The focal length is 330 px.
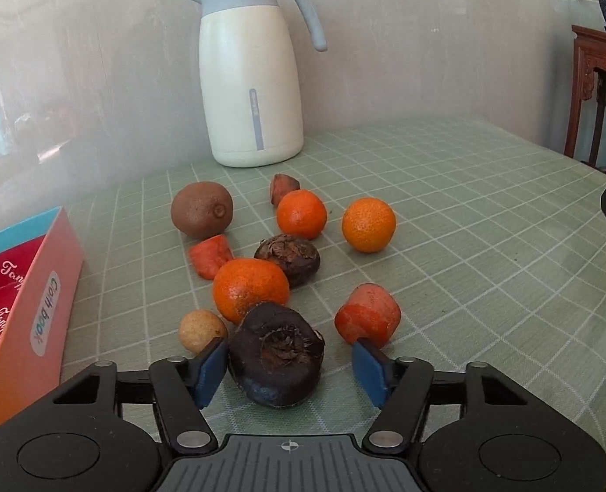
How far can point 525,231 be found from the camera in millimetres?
243

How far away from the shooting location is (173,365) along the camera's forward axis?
0.09m

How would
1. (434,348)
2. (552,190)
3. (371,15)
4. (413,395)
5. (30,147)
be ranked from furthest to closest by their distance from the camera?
1. (371,15)
2. (30,147)
3. (552,190)
4. (434,348)
5. (413,395)

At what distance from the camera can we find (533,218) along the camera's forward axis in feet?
0.85

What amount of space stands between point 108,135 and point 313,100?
327mm

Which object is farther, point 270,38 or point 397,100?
point 397,100

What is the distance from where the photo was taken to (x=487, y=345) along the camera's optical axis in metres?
0.15

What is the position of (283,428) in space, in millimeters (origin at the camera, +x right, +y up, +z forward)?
(-8, -80, 128)

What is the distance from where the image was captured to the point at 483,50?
580mm

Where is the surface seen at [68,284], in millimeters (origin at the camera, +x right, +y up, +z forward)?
(-180, -27, 204)

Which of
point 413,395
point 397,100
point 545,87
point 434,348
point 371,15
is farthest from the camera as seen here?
point 545,87

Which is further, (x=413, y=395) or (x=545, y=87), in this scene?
(x=545, y=87)

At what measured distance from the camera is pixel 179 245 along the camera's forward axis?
26.4 cm

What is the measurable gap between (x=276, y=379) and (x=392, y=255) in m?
0.13

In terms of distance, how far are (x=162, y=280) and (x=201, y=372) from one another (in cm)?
14.5

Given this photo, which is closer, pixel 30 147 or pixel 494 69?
pixel 30 147

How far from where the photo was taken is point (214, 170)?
0.41 metres

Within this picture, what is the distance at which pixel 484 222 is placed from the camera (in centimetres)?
25.8

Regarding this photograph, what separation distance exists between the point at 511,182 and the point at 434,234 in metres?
0.18

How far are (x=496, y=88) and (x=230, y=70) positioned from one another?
67.4 centimetres

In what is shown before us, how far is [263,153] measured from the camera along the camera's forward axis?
388 mm

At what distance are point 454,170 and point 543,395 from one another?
30.3 centimetres

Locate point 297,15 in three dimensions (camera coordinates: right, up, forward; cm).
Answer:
(-0.5, 36.5, 42.4)
